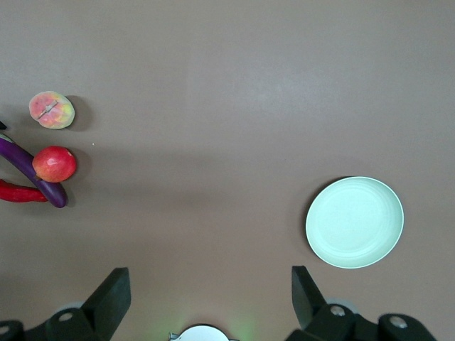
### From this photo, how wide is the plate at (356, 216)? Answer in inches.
roughly 8.9 inches

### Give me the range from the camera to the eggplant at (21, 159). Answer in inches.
23.4 inches or so.

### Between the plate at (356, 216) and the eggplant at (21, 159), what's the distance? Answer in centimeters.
approx 76.8 centimeters

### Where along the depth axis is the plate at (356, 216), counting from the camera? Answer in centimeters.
Looks like 64.8 centimeters.

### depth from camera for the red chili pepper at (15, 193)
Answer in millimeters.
Roughly 604 millimeters.

